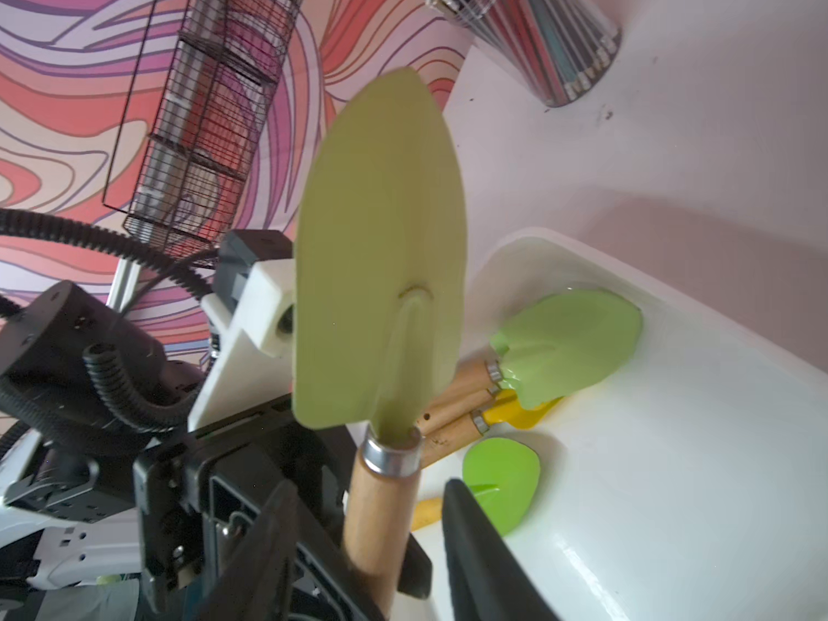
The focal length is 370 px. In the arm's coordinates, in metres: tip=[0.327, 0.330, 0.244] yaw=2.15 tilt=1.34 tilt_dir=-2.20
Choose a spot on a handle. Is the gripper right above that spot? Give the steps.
Handle: at (438, 415)
Going straight down, the gripper lands at: (730, 561)
Gap right in the picture ≈ -0.155 m
Gap up in the picture ≈ 0.112 m
Picture right, in the arm's axes = (cos(yaw), sin(yaw)) = (cos(2.15), sin(2.15)) = (-0.547, 0.837)
Picture up, in the arm's axes = (-sin(yaw), cos(yaw)) = (-0.837, -0.547)
Move = gap right × picture right + gap up × picture up = -0.155 × (-0.547, 0.837) + 0.112 × (-0.837, -0.547) = (-0.009, -0.191) m
Target = tip + move = (0.327, 0.330) + (-0.009, -0.191) = (0.318, 0.139) m
Distance to move = √((-0.009)² + (-0.191)²) = 0.191 m
Lined up (within 0.02 m)? 0.191 ≥ 0.02, so no
